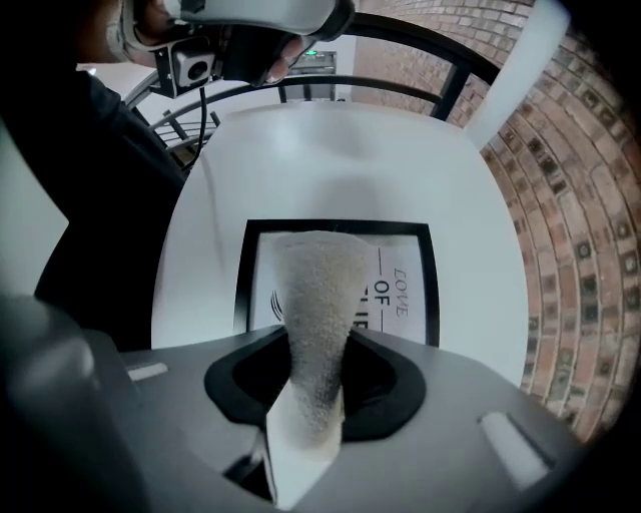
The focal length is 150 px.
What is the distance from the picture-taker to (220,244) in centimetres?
15.4

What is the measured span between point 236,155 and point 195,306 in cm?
22.3

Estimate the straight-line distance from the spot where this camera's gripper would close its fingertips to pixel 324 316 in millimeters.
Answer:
25

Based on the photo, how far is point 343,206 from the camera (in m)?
0.16

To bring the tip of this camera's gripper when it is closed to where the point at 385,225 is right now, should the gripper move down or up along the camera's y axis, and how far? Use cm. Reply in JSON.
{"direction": "up", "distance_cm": 8.3}

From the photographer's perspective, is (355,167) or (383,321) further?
(355,167)

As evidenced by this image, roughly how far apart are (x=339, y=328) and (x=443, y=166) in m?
0.28

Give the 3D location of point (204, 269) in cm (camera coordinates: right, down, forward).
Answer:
(-13.1, 1.8, 14.6)

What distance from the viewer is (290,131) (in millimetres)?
213

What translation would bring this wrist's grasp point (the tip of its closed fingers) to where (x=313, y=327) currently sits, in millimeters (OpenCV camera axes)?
(3, -8, -19)

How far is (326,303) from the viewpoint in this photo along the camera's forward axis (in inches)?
3.50

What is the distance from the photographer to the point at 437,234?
15.3 centimetres

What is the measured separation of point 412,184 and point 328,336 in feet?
0.67

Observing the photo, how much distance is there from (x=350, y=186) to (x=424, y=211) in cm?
9.7

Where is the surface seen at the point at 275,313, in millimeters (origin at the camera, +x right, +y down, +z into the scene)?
(-42, 56, 132)

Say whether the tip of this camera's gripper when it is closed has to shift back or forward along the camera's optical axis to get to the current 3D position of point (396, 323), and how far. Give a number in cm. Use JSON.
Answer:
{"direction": "forward", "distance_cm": 2.1}

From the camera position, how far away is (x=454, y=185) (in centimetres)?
17.6

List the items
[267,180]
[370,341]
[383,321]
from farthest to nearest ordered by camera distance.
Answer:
[267,180]
[383,321]
[370,341]

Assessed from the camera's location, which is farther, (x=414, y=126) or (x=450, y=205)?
(x=414, y=126)

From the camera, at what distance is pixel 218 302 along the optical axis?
0.14m

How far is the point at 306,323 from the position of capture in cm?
8.8

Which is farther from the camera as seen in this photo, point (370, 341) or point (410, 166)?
point (410, 166)

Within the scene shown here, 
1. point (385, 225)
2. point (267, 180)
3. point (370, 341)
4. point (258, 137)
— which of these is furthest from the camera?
point (258, 137)

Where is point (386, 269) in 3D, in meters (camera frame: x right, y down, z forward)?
(0.064, 0.016, 0.143)

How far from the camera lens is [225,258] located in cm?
14.9

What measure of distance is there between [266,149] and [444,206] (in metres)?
0.27

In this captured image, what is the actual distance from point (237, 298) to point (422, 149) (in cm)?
34.2
